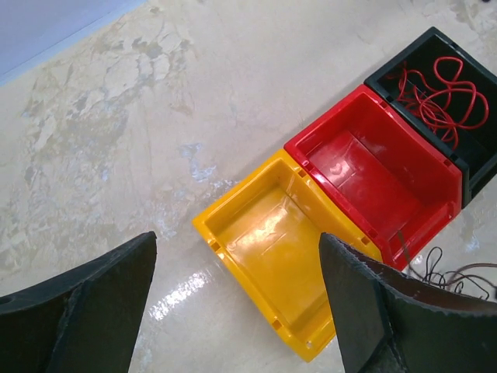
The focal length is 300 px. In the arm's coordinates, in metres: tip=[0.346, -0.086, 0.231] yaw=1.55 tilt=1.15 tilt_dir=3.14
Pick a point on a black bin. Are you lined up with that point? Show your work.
Black bin: pixel (475, 153)
Going straight down, the gripper lands at: (250, 266)
Offset right in the picture ≈ 0.294 m
Offset up in the picture ≈ 0.142 m
Picture right, in the arm's axes = (cos(yaw), sin(yaw)) = (cos(1.55), sin(1.55)) = (0.021, 1.000)
Picture up, in the arm's axes = (-sin(yaw), cos(yaw)) = (-1.000, 0.021)
Move = offset right × picture right + offset up × picture up = 0.294 × (0.021, 1.000) + 0.142 × (-1.000, 0.021) = (-0.136, 0.297) m
Target = tip + move = (0.346, -0.086) + (-0.136, 0.297) = (0.210, 0.211) m
Distance to move = √((-0.136)² + 0.297²) = 0.327 m
Lined up (within 0.02 m)? 0.327 ≥ 0.02, so no
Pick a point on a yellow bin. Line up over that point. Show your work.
Yellow bin: pixel (265, 227)
Going straight down, the gripper lands at: (250, 266)
Offset right in the picture ≈ 0.018 m
Offset up in the picture ≈ 0.046 m
Picture right, in the arm's axes = (cos(yaw), sin(yaw)) = (cos(1.55), sin(1.55)) = (0.021, 1.000)
Picture up, in the arm's axes = (-sin(yaw), cos(yaw)) = (-1.000, 0.021)
Move = offset right × picture right + offset up × picture up = 0.018 × (0.021, 1.000) + 0.046 × (-1.000, 0.021) = (-0.046, 0.019) m
Target = tip + move = (0.346, -0.086) + (-0.046, 0.019) = (0.300, -0.067) m
Distance to move = √((-0.046)² + 0.019²) = 0.050 m
Lined up before moving (within 0.02 m)? 0.050 ≥ 0.02, so no
